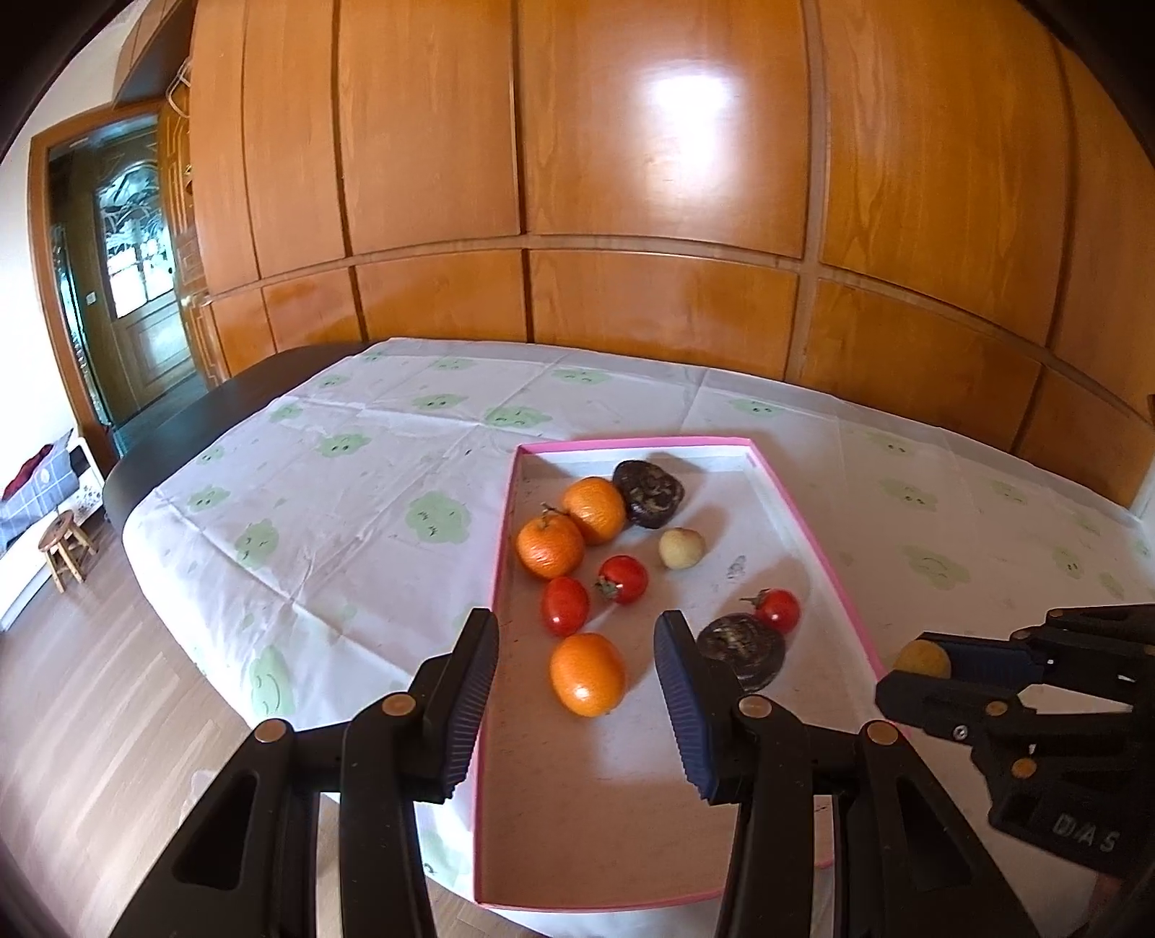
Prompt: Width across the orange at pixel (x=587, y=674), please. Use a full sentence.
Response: The estimated width of the orange at pixel (x=587, y=674) is 34 mm.

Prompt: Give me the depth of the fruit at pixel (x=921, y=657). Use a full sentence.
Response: The fruit at pixel (x=921, y=657) is at a depth of 111 mm.

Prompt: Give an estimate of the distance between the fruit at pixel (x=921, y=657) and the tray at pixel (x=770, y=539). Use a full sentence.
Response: The straight-line distance between the fruit at pixel (x=921, y=657) and the tray at pixel (x=770, y=539) is 179 mm.

